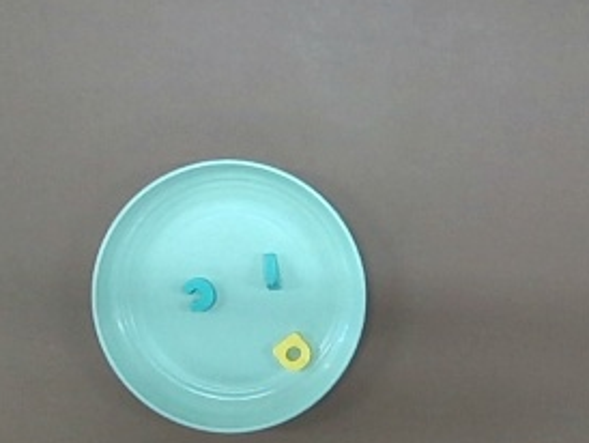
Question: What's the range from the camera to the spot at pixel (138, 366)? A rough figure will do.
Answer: around 0.62 m

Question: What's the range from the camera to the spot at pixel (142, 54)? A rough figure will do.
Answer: around 0.62 m

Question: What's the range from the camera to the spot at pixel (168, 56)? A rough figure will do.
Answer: around 0.61 m

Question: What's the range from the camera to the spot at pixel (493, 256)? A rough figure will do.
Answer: around 0.62 m

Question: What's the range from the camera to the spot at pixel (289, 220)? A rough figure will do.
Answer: around 0.62 m

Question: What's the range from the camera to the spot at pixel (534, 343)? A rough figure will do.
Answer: around 0.62 m

